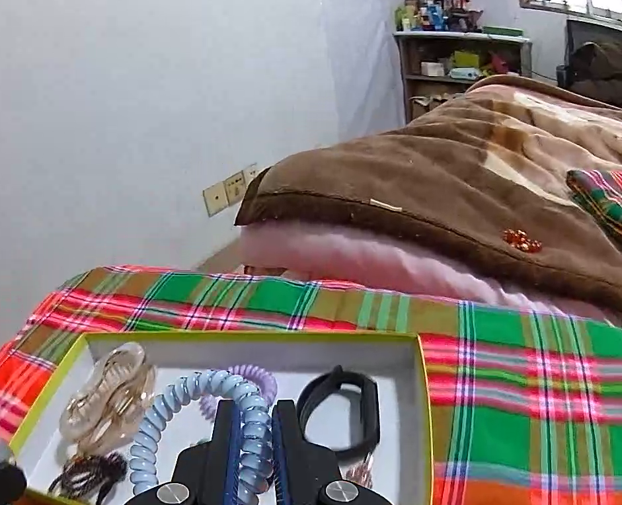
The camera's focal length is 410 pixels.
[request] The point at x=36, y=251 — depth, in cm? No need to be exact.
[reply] Somewhere near 81 centimetres.
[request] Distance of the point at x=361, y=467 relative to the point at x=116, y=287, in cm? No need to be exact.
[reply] roughly 33 centimetres
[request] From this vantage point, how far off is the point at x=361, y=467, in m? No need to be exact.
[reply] Depth: 0.21 metres.
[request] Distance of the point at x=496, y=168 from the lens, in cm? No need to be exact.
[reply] Maybe 59 centimetres.
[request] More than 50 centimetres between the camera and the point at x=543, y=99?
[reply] Yep.
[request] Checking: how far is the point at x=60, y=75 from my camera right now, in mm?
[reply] That's 762 millimetres.
